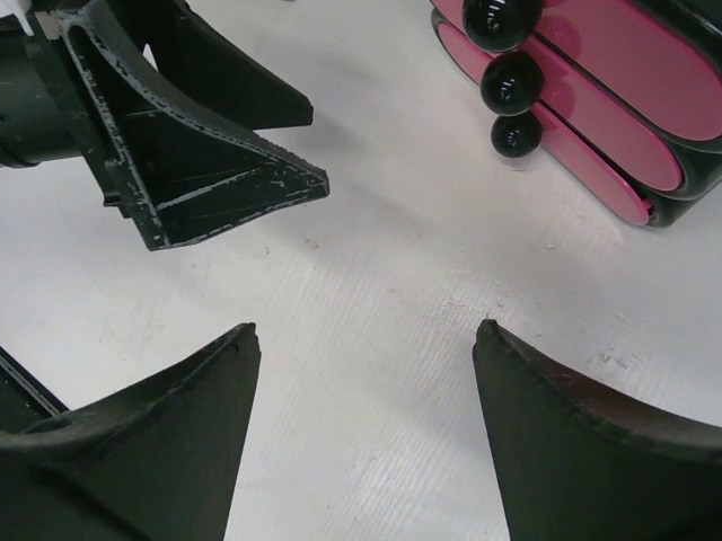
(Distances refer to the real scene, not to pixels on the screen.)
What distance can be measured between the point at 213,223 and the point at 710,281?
0.910 ft

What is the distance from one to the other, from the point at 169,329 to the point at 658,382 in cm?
36.2

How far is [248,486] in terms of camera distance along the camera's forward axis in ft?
1.199

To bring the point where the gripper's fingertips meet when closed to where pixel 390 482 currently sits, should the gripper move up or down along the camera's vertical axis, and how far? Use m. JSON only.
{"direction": "down", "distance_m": 0.125}

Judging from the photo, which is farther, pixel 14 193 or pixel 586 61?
pixel 14 193

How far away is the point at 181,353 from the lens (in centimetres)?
40.6

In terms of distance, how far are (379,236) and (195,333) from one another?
175mm

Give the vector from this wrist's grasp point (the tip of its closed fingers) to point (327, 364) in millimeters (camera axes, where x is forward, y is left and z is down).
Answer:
(207, 26, 50)

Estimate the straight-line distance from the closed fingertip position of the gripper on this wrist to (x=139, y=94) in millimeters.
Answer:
125

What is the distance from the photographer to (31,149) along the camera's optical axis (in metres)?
0.215

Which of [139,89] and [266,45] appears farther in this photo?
[266,45]

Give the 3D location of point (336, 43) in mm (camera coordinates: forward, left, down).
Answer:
(394, 19, -183)

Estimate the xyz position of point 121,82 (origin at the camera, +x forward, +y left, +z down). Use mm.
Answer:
(180, 88, -69)

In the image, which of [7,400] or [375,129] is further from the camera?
[7,400]

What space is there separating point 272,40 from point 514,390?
398mm

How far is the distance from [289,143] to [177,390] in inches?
13.04

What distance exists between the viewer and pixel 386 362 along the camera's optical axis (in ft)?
1.118

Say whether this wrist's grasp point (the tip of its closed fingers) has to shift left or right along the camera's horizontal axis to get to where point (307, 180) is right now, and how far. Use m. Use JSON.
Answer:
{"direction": "left", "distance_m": 0.027}

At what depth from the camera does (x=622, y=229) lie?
0.977 ft

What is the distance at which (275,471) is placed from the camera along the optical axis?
1.179ft

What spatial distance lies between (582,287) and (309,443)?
0.216m

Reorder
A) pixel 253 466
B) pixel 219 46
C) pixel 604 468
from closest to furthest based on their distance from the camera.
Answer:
pixel 604 468, pixel 219 46, pixel 253 466

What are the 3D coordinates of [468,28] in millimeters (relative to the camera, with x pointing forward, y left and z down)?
(193, -43, -96)

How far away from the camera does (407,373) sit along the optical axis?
33.4 cm

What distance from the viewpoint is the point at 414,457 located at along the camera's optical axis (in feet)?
1.062

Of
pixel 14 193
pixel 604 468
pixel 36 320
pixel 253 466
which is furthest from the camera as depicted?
pixel 14 193

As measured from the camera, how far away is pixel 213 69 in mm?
263
